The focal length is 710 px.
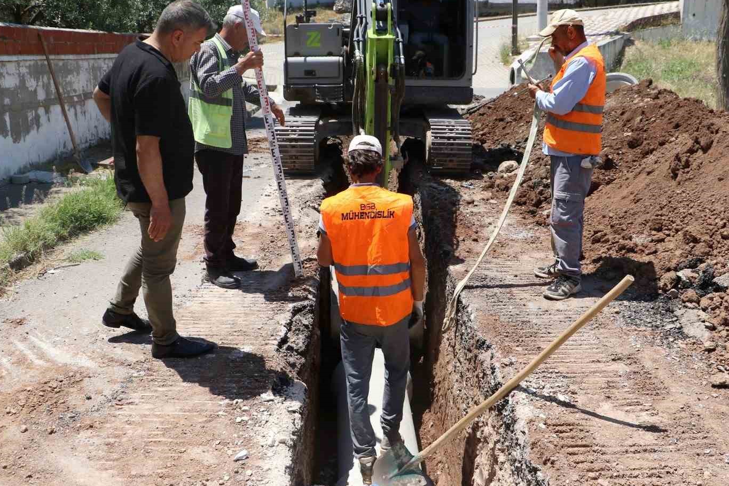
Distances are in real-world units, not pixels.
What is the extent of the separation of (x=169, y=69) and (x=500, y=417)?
111 inches

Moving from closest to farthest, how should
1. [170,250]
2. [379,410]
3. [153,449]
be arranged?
[153,449], [170,250], [379,410]

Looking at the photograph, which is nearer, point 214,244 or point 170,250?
point 170,250

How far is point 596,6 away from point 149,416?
36727mm

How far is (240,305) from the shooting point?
5.51 m

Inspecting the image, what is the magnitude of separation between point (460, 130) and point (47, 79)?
19.9 ft

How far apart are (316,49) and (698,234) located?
5410 millimetres

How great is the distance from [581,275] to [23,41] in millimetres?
8023

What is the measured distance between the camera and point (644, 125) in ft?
28.8

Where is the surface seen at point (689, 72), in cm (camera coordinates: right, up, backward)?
(701, 368, -1522)

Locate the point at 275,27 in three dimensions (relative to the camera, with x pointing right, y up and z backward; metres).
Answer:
(-4.00, 9.73, -31.99)

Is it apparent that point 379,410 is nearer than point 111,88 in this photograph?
No

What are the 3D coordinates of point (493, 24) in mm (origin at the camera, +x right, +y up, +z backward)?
(5916, 10051, -32488)

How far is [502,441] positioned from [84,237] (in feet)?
16.6

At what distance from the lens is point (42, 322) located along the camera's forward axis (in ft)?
17.3

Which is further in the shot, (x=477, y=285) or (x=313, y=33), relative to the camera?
(x=313, y=33)

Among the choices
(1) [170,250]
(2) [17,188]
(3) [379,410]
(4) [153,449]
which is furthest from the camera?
(2) [17,188]

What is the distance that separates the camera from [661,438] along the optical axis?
374 cm

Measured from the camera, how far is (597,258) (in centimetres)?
622

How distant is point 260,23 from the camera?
5842mm

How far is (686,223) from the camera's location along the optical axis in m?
6.18

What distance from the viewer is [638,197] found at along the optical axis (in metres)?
7.13

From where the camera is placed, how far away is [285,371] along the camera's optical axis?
4.63m
